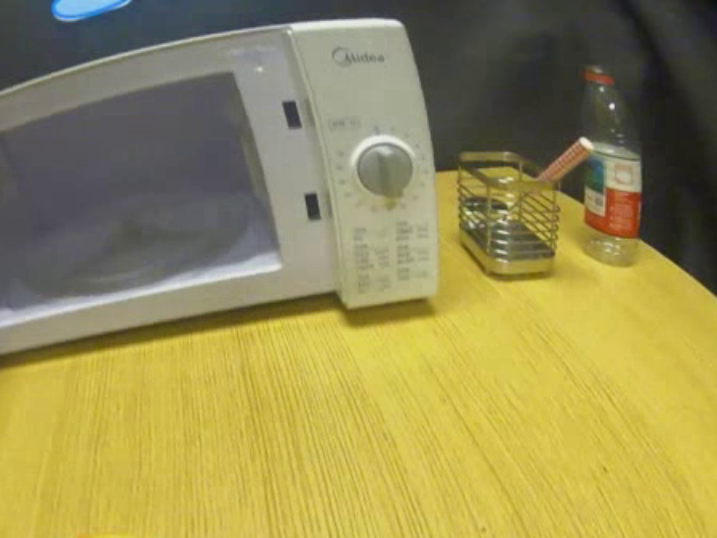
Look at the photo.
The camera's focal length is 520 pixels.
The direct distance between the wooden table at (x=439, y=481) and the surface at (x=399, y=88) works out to 0.260 m.
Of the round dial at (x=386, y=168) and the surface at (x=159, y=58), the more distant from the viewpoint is the round dial at (x=386, y=168).
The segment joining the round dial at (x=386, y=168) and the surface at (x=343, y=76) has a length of 0.073 m.
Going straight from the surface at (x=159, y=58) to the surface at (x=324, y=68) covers 0.098 m.
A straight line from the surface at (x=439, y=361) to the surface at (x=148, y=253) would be 0.263 m long.
